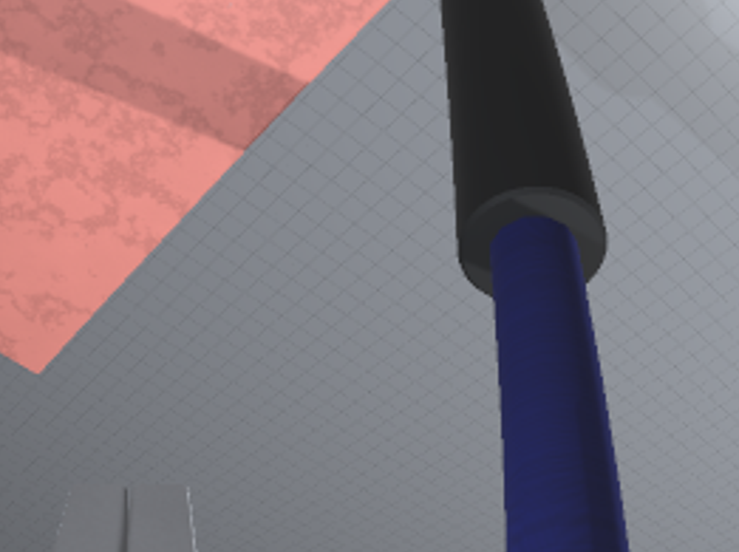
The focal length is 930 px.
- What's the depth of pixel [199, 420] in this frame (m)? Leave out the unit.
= 1.69
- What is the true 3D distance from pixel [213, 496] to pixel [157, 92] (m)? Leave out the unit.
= 1.48
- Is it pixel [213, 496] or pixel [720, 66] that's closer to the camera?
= pixel [720, 66]
